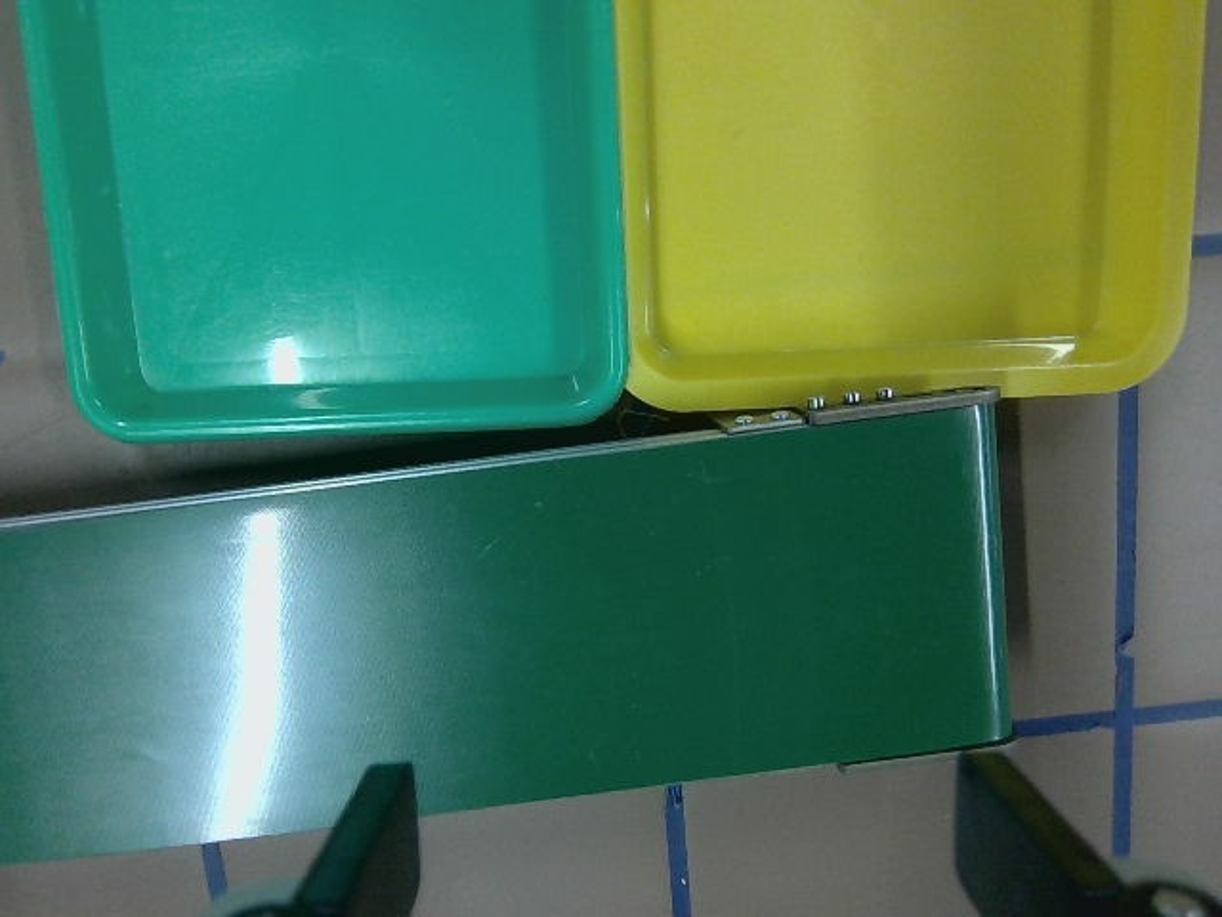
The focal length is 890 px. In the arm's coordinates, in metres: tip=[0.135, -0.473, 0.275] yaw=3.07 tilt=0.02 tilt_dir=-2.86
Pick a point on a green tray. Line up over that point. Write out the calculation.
Green tray: pixel (333, 214)
Going straight down, the gripper lands at: (636, 543)
Offset right in the picture ≈ -0.135 m
Offset up in the picture ≈ 0.146 m
Picture right, in the arm's axes = (cos(yaw), sin(yaw)) = (cos(3.07), sin(3.07)) = (-0.997, 0.072)
Picture up, in the arm's axes = (-sin(yaw), cos(yaw)) = (-0.072, -0.997)
Move = offset right * picture right + offset up * picture up = -0.135 * (-0.997, 0.072) + 0.146 * (-0.072, -0.997) = (0.124, -0.155) m
Target = tip + move = (0.135, -0.473) + (0.124, -0.155) = (0.259, -0.628) m
Length of the move = sqrt(0.124^2 + (-0.155)^2) = 0.198 m
Lined up before the move (within 0.02 m)? 0.198 >= 0.02, so no
